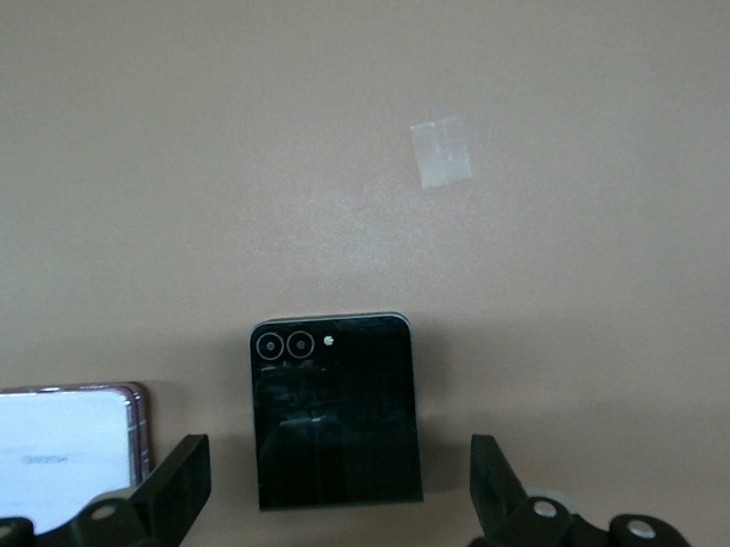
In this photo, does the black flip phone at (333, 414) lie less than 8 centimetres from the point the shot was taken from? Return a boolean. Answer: False
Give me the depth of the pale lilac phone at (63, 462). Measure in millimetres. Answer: About 195 millimetres
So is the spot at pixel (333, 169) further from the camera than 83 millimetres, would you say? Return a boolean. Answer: True
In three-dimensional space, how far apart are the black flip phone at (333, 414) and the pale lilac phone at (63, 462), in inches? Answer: About 4.9 inches
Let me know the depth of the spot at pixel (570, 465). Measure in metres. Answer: About 0.201 metres
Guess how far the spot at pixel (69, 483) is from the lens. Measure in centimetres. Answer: About 19.5 centimetres
